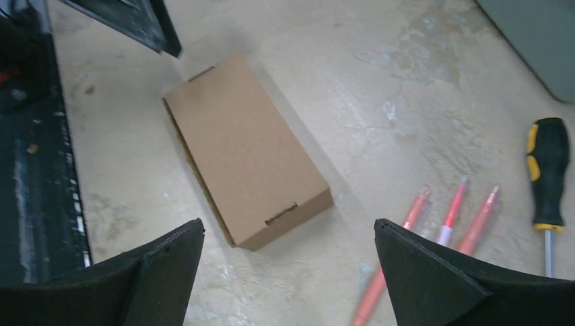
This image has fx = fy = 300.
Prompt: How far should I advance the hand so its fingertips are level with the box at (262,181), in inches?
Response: Along the tool axis, the box at (262,181) sits beyond the tool tip by 3.3 in.

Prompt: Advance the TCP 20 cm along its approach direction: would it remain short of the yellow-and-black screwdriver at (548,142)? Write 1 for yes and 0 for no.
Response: 0

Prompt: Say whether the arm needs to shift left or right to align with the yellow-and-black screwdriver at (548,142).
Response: With respect to the fingers, the yellow-and-black screwdriver at (548,142) is located on the right.

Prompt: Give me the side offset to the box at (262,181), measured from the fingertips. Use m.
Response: The left-right offset of the box at (262,181) with respect to the end effector is 0.024 m left.

